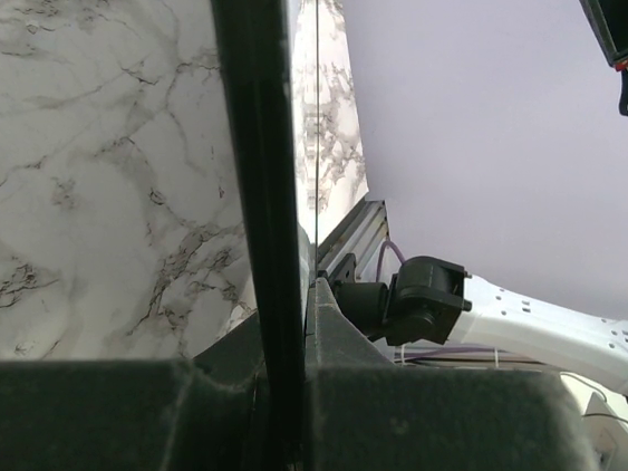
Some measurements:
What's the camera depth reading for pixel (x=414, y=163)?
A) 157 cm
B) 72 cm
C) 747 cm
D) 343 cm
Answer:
B
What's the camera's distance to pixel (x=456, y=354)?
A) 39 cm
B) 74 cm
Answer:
B
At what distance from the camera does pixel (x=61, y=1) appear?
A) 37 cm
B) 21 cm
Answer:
B
